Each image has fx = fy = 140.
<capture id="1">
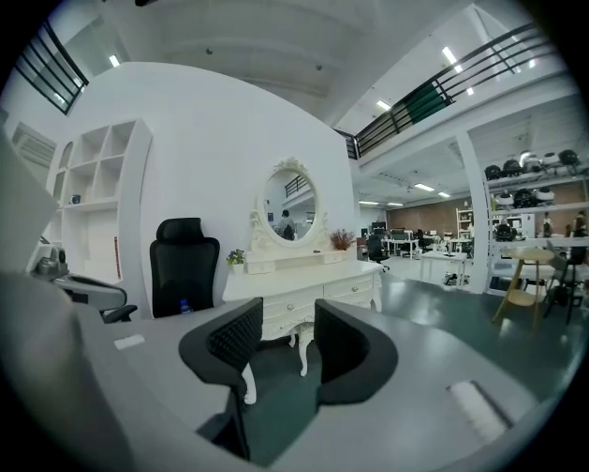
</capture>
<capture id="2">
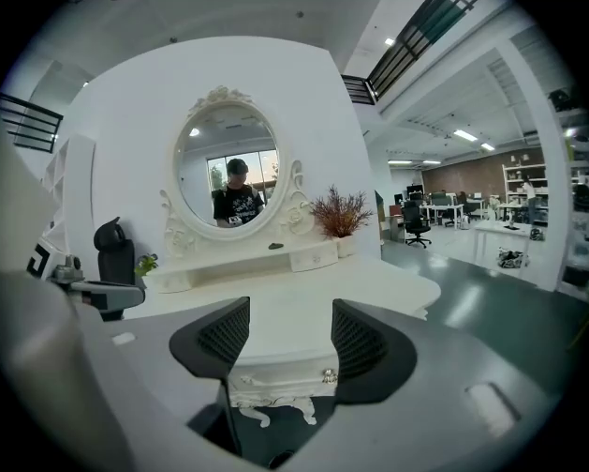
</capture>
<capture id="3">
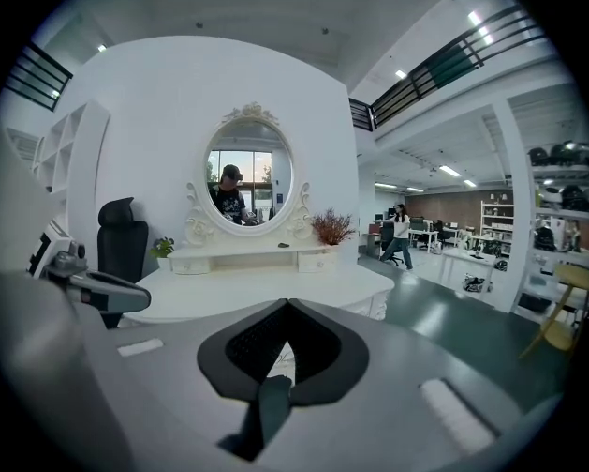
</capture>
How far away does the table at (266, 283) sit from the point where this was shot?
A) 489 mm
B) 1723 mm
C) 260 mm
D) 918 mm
A

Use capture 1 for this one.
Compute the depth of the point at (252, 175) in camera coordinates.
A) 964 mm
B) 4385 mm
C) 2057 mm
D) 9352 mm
A

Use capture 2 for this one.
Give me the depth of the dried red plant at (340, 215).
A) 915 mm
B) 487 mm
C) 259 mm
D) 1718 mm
B

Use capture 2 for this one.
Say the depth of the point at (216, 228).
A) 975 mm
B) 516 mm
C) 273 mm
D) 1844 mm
B

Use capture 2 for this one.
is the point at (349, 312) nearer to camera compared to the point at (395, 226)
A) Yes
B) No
A

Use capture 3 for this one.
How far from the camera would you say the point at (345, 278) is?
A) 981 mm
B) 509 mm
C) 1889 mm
B

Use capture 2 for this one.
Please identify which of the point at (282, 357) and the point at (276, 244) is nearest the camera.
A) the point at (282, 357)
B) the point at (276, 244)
A

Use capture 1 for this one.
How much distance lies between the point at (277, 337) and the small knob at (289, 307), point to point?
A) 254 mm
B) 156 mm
B

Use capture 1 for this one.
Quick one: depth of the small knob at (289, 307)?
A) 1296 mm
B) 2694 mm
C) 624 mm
C

